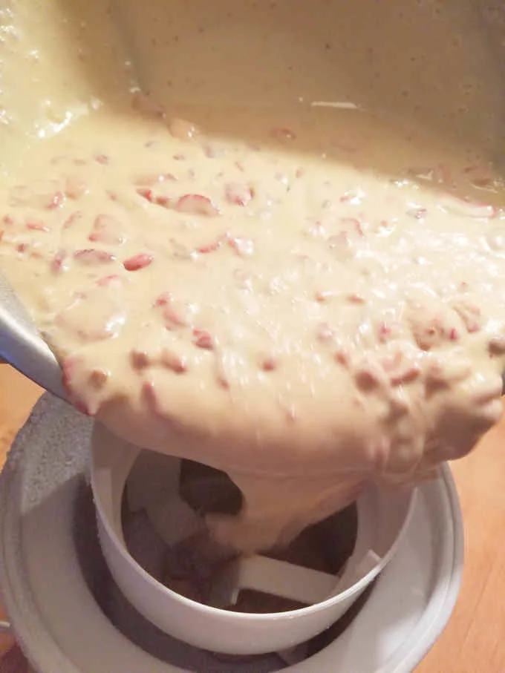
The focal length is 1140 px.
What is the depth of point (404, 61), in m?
0.397
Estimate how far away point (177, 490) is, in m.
0.449
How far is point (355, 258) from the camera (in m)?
0.356
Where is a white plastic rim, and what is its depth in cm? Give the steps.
Pixel: (218, 619)
Opposite edges: (102, 546), (365, 586)
Apparent size = √((365 − 102)² + (586 − 546)²) = 266 px
Actual size ≈ 8.7 cm
Depth = focal length × actual size / apparent size = 1140 × 8.7 / 266 = 37.3 cm
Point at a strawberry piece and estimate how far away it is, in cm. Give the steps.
Pixel: (197, 205)
Opposite edges: (177, 202), (220, 211)
Apparent size = √((220 − 177)² + (211 − 202)²) = 44 px
Actual size ≈ 1.4 cm
Depth = focal length × actual size / apparent size = 1140 × 1.4 / 44 = 36.3 cm
